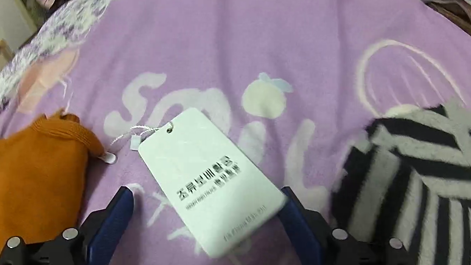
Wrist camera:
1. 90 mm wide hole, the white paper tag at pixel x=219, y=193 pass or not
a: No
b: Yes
b
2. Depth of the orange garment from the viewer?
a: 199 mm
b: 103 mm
b
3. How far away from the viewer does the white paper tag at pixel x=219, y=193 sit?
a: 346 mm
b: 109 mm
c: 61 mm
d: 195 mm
b
